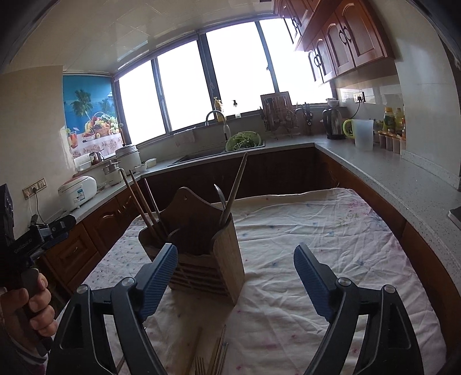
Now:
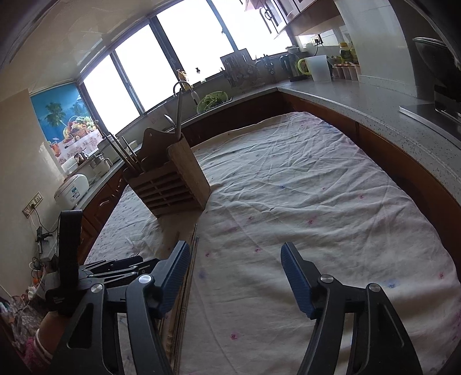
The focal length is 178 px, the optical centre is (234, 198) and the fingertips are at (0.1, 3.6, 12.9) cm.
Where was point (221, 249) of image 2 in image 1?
[256, 366]
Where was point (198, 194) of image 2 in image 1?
[233, 290]
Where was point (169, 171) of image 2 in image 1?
[207, 265]
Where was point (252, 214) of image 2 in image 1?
[296, 332]
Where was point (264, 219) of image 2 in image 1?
[308, 341]
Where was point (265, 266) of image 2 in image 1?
out of view
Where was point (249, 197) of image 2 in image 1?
[294, 308]
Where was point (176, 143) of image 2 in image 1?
[222, 229]
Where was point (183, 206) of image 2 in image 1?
[210, 294]
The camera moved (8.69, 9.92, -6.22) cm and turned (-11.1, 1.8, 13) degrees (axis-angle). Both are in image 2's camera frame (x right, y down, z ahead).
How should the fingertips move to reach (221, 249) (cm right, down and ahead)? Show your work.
Match in image 1: (256, 366)
Lens distortion: too large to triangulate
Depth ≈ 25.2 cm
Right of the camera ≈ -1.8 cm
Down from the camera ≈ 7.5 cm
Offset = (right, down, depth) - fingertips = (-1.8, 7.5, 25.2) - (0.1, 3.6, 12.9) = (-1.9, 3.9, 12.3) cm
Between the fingers? no
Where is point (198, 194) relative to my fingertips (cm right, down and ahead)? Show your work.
Match in image 1: (233, 290)
Lens distortion: too large to triangulate
Depth ≈ 34.1 cm
Right of the camera ≈ -6.9 cm
Down from the camera ≈ -0.6 cm
Offset = (right, down, depth) - fingertips = (-6.9, -0.6, 34.1) - (0.1, 3.6, 12.9) = (-7.0, -4.2, 21.2) cm
Between the fingers? no
